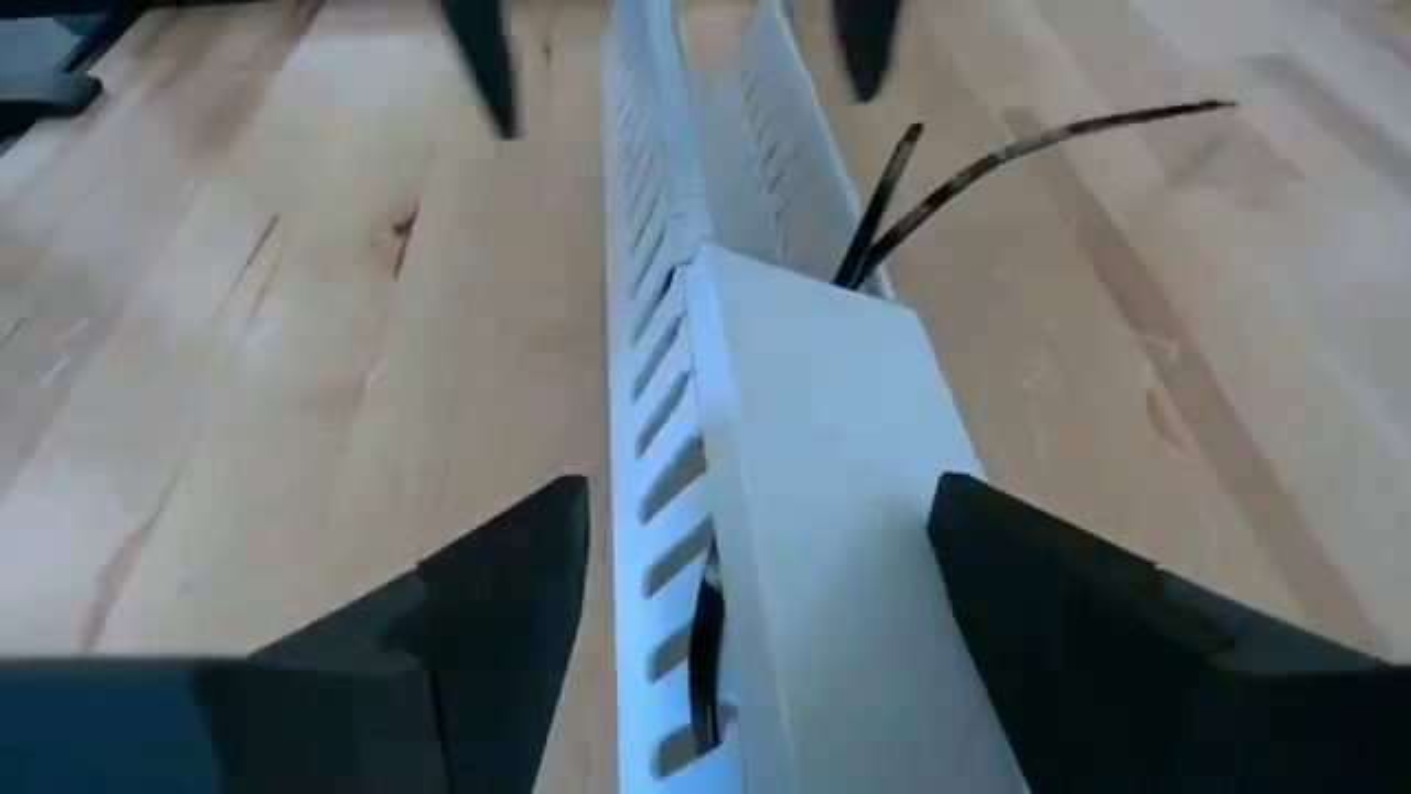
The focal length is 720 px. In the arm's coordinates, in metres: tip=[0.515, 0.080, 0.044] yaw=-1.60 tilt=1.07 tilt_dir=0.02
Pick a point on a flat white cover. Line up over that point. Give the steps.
Flat white cover: at (827, 497)
Going straight down, the gripper lands at: (768, 521)
Error right in the picture ≈ 0.008 m
Error up in the picture ≈ -0.002 m
Picture right, in the arm's axes = (cos(yaw), sin(yaw)) = (cos(-1.60), sin(-1.60)) = (-0.029, -1.000)
Picture up, in the arm's axes = (-sin(yaw), cos(yaw)) = (1.000, -0.029)
Move = error right × picture right + error up × picture up = 0.008 × (-0.029, -1.000) + (-0.002) × (1.000, -0.029) = (-0.002, -0.008) m
Target = tip + move = (0.515, 0.080) + (-0.002, -0.008) = (0.513, 0.072) m
Distance to move = √((-0.002)² + (-0.008)²) = 0.008 m
Lined up before moving (within 0.02 m)? 0.008 < 0.02, so yes
